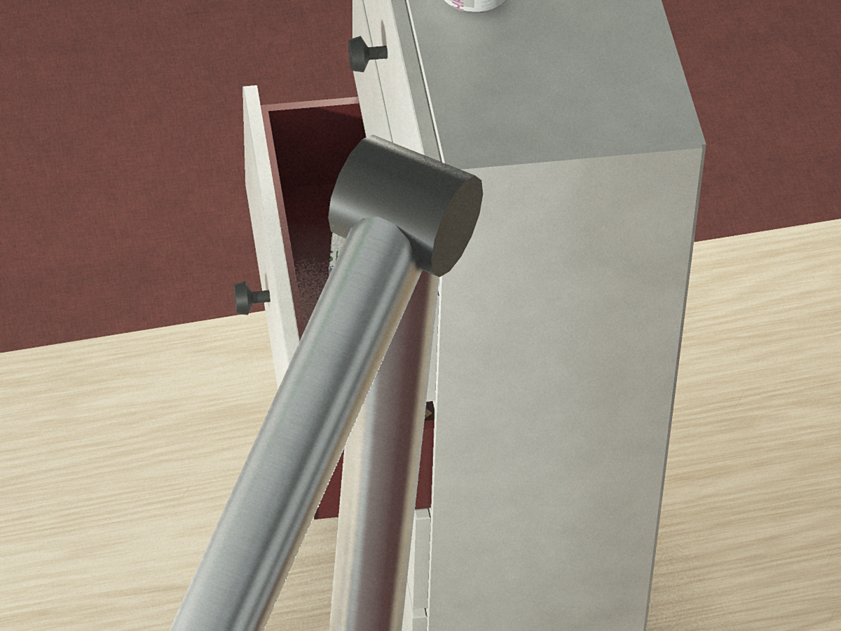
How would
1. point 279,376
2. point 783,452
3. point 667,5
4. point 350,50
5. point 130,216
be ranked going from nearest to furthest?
1. point 350,50
2. point 279,376
3. point 783,452
4. point 130,216
5. point 667,5

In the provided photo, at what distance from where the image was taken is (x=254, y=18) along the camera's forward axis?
14.173ft

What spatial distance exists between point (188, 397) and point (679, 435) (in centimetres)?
45.6

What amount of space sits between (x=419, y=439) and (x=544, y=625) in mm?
454

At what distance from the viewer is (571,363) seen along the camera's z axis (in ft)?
7.44

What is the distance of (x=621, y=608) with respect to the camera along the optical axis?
2499 mm

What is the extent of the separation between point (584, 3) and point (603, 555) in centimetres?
47.6

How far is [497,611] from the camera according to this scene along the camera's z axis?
2475 mm

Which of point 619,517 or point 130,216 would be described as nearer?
point 619,517

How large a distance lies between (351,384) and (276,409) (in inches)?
1.96

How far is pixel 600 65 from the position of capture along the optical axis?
2180 mm

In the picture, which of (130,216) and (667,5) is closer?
(130,216)

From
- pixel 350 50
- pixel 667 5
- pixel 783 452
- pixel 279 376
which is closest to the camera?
pixel 350 50

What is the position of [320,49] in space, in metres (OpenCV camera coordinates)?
(-0.141, -0.375, 4.278)

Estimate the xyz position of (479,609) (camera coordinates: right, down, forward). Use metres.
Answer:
(0.048, 0.240, 2.471)

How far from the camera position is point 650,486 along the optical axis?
2387mm

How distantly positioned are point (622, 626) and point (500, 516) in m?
0.19

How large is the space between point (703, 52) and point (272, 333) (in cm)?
193.8

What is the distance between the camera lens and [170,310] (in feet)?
12.88

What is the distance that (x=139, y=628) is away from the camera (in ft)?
8.62

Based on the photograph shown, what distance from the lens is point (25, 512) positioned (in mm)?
2714

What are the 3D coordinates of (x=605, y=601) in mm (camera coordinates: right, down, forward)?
(152, 235, 2488)

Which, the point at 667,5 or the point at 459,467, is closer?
the point at 459,467
